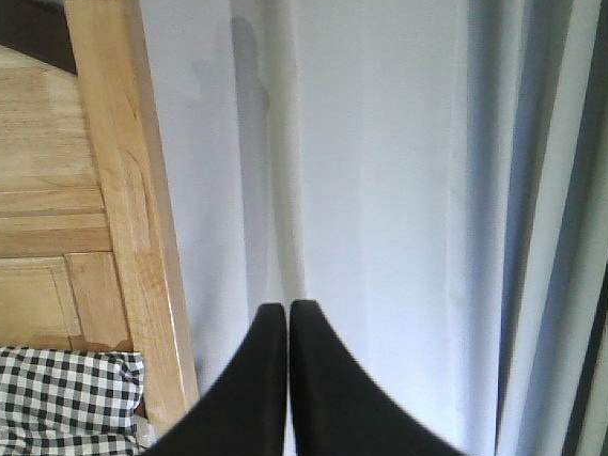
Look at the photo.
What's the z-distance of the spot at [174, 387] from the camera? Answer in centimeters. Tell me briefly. The distance between the lens and the spot at [174, 387] is 69.9 centimeters.
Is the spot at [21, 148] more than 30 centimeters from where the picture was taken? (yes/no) yes
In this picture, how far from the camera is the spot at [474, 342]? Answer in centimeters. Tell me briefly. In camera coordinates, the spot at [474, 342] has a depth of 94.2 centimeters.
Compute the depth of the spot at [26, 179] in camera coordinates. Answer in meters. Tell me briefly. From the viewpoint of this photo, the spot at [26, 179] is 0.598 meters away.
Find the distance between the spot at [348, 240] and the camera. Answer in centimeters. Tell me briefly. Relative to the camera, the spot at [348, 240] sits at a depth of 85.1 centimeters.
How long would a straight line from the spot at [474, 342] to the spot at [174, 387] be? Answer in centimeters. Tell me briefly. The spot at [474, 342] and the spot at [174, 387] sit about 52.2 centimeters from each other.
